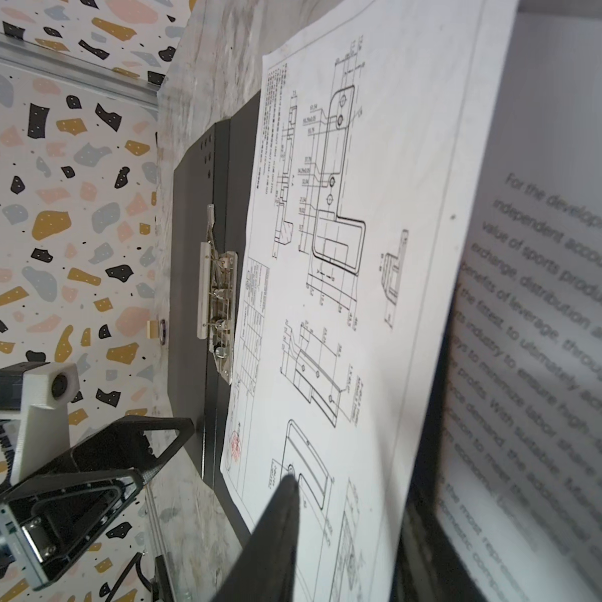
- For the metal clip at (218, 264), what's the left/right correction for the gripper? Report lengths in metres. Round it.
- 0.10 m left, roughly.
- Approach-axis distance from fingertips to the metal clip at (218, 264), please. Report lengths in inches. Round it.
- Close to 8 in.
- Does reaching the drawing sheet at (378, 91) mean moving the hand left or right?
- Right for the drawing sheet at (378, 91).
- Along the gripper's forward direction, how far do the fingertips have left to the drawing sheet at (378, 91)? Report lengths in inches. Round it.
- Roughly 3 in.
